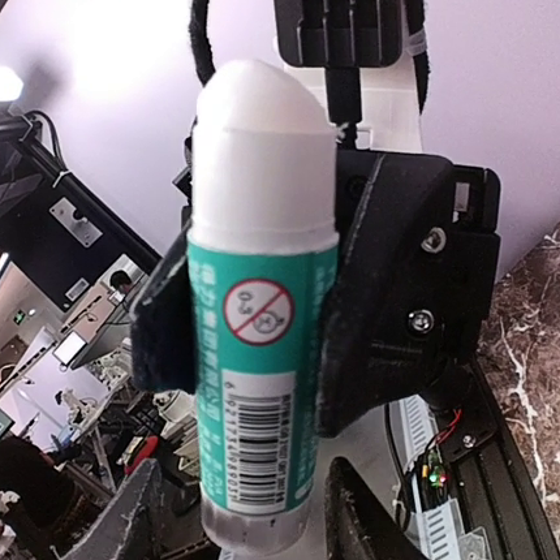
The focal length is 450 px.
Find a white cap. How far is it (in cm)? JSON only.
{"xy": [263, 136], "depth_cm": 5.7}
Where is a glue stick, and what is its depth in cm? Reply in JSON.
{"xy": [263, 237], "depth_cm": 5.9}
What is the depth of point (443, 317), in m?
0.125
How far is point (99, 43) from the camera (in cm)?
63.6
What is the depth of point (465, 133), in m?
0.585
